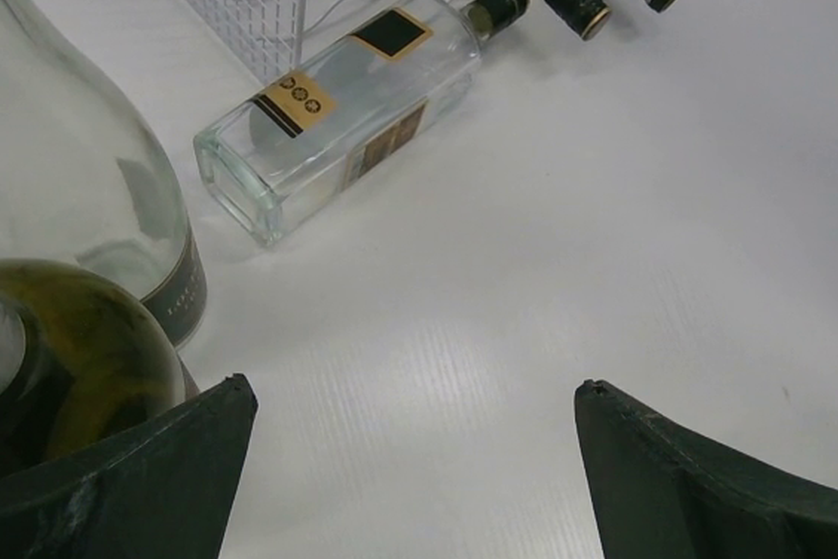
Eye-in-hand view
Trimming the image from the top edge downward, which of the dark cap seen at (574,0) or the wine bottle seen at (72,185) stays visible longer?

the wine bottle

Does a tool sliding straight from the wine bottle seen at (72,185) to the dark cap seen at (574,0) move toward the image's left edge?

no

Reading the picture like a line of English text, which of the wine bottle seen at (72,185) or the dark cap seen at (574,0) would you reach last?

the dark cap

